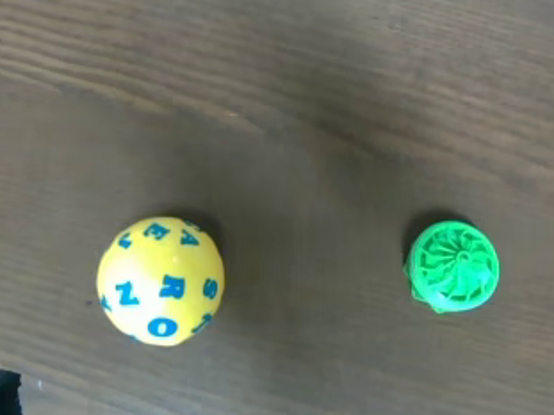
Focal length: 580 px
Any idea how wide the green disc is?
Around 5.1 centimeters
